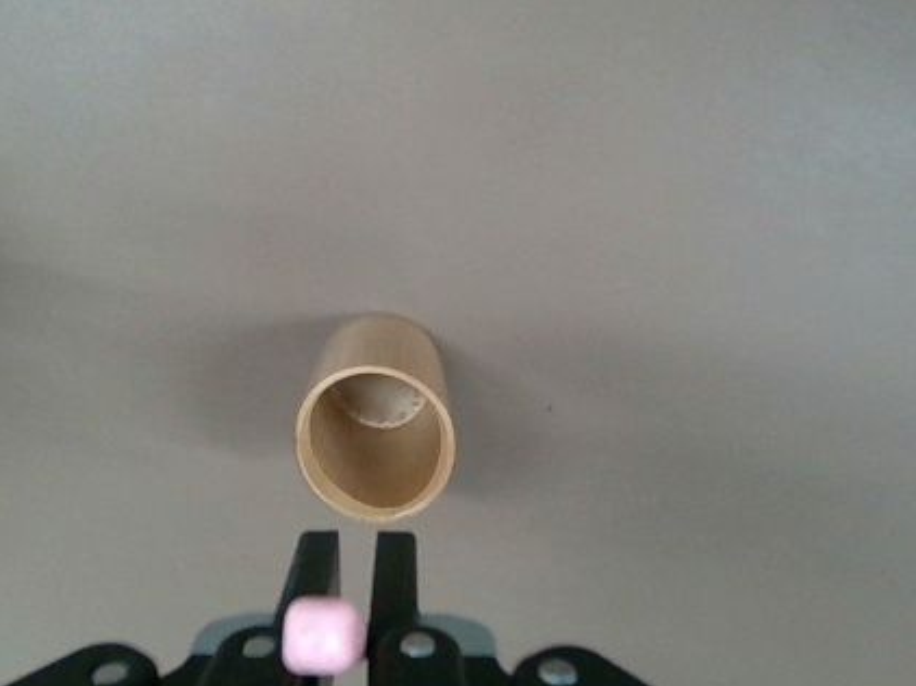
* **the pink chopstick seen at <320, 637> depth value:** 120 mm.
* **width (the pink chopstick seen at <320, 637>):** 12 mm.
